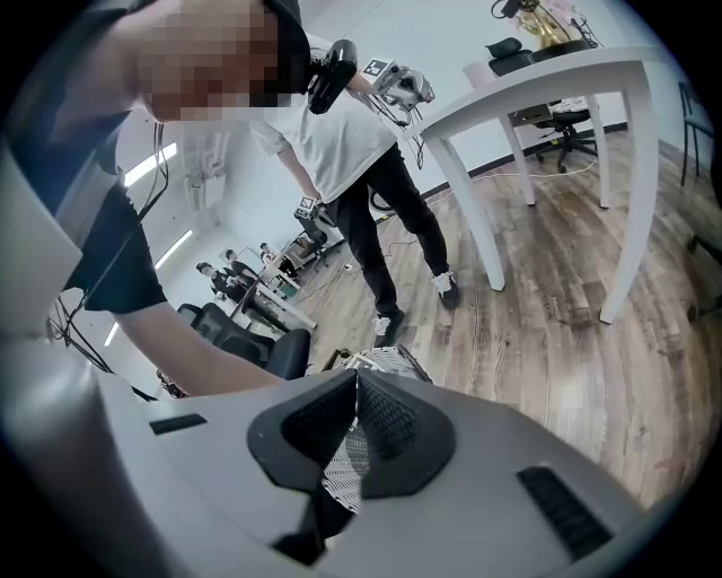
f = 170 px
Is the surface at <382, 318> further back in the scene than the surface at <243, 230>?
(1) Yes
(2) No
2
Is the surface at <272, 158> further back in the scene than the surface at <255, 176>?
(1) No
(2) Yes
1
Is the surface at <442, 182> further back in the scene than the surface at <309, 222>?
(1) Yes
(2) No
2
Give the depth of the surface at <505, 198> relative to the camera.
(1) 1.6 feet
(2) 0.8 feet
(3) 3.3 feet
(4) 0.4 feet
3
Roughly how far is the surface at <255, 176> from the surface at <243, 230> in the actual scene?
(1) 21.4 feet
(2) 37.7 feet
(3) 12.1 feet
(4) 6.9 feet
4
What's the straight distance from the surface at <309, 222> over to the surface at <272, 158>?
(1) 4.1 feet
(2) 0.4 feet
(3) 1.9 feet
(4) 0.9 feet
1
